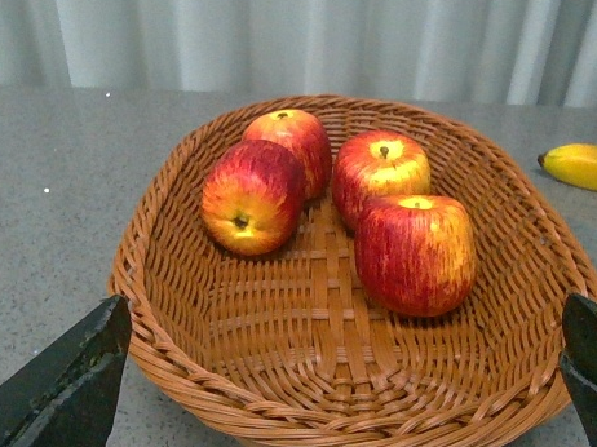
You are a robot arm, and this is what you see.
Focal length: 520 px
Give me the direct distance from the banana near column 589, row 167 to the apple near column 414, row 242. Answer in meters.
Roughly 0.282 meters.
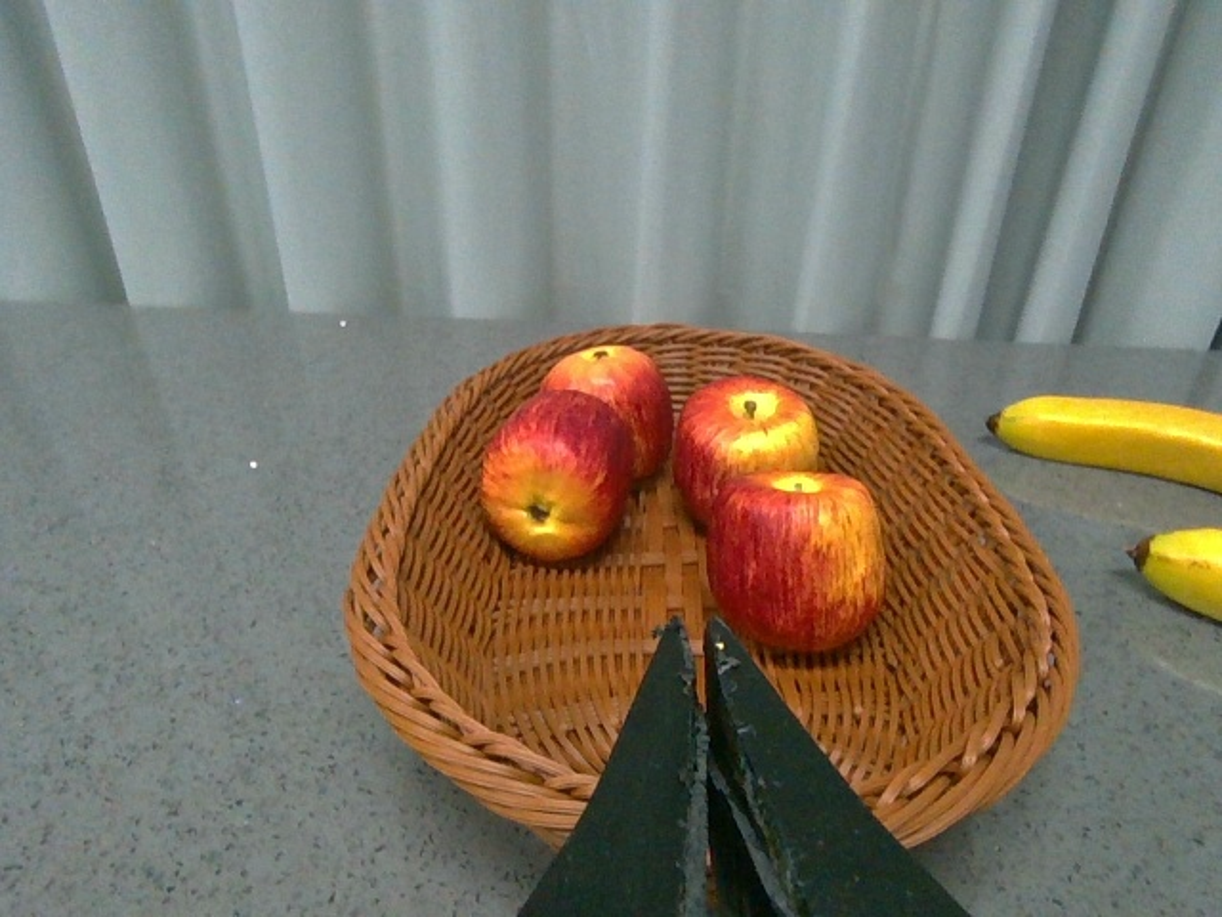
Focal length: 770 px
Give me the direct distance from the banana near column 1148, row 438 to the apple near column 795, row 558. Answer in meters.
Roughly 0.304 meters.
